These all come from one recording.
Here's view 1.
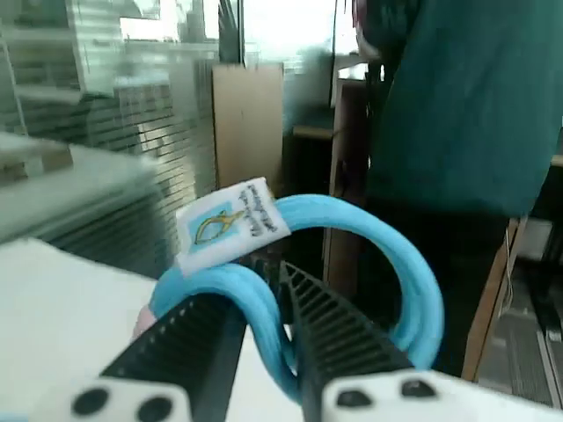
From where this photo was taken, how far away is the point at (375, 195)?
101.4 cm
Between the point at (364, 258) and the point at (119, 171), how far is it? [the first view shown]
66.2 cm
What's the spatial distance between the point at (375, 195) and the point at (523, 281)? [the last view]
150.1 cm
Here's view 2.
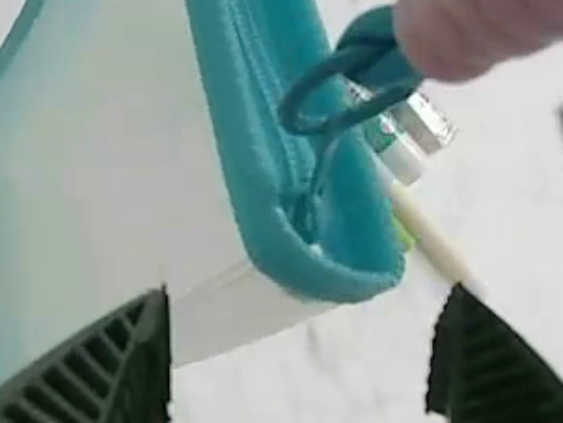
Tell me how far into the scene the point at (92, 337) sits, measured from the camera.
11.8 cm
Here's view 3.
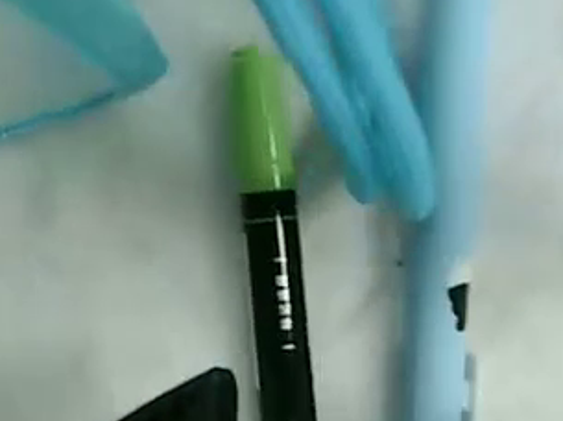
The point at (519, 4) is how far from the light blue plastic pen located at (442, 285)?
5.4 cm
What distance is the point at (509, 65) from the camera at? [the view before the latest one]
51.1 cm
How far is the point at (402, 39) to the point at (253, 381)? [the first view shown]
78.2 cm
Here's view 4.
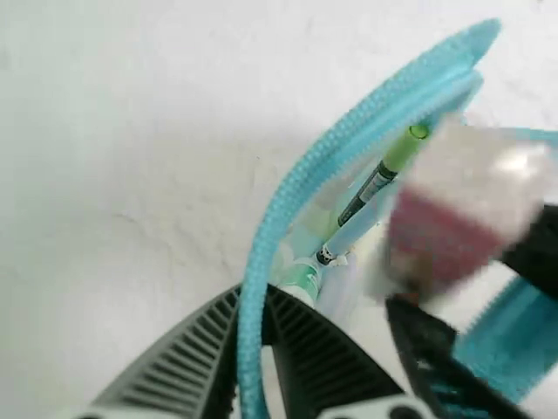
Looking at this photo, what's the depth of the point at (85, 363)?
28.4 cm
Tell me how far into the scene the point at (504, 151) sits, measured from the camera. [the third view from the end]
48.4 cm
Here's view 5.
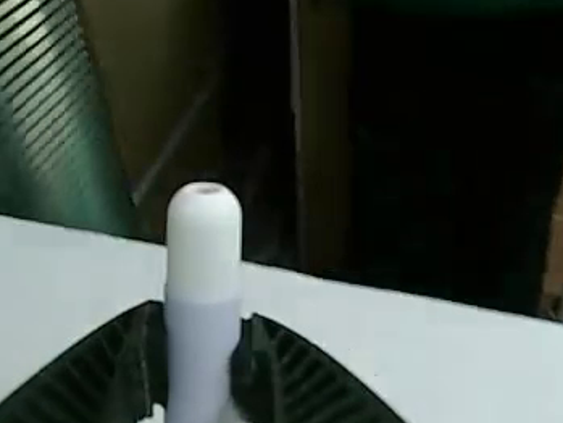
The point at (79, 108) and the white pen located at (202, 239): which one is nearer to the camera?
The white pen located at (202, 239)
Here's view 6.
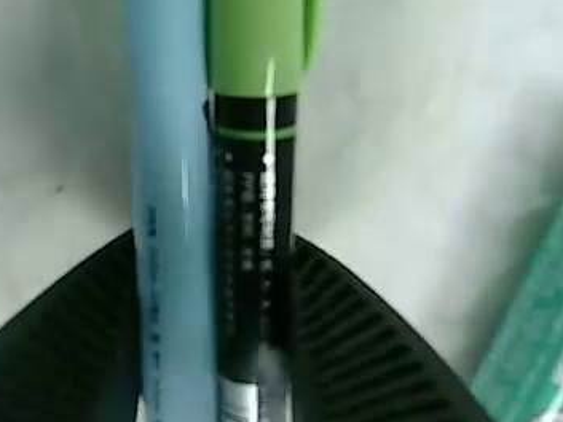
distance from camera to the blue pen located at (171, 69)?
10.9 cm
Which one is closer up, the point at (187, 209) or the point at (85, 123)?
The point at (187, 209)
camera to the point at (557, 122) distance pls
14.4 cm
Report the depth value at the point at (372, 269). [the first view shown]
107.7 cm
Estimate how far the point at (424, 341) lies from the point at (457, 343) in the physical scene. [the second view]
30.3 cm
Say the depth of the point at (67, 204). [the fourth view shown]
29.7 cm
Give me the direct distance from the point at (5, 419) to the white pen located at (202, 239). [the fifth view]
4.6 cm
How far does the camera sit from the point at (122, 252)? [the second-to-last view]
58.0 cm
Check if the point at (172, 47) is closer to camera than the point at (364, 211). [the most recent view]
Yes
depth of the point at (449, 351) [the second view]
12.0 cm
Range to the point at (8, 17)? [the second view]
36.6 cm
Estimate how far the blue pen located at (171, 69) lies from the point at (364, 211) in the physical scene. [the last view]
5.5 cm
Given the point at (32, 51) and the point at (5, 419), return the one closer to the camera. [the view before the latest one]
The point at (5, 419)
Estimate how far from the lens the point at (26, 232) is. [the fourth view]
29.6 cm
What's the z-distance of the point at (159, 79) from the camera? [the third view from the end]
30.5 cm
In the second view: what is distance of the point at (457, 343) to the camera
12.0 cm
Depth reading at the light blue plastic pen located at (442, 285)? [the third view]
15.7 cm
